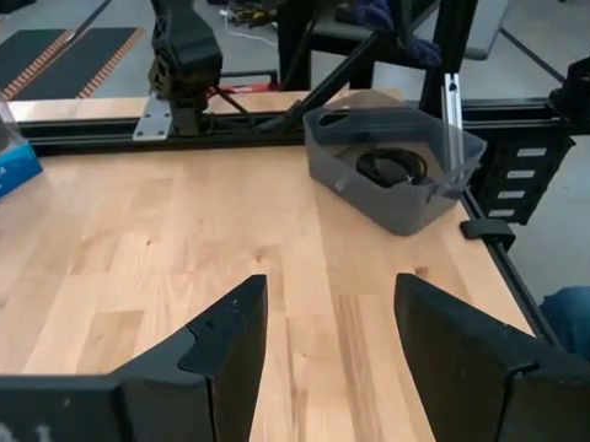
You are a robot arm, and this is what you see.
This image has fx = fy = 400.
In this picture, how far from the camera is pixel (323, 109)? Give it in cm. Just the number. 53.1
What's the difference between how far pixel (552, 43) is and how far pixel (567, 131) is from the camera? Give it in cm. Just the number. 263.3
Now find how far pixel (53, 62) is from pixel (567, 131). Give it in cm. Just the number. 332.7
